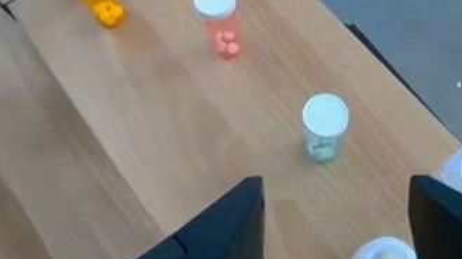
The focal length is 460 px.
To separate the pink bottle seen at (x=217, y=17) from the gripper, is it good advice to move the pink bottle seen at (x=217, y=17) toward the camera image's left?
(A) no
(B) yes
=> B
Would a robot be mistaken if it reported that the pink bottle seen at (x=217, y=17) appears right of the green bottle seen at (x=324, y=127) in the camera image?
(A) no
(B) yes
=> B
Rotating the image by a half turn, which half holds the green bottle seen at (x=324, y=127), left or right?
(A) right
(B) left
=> B
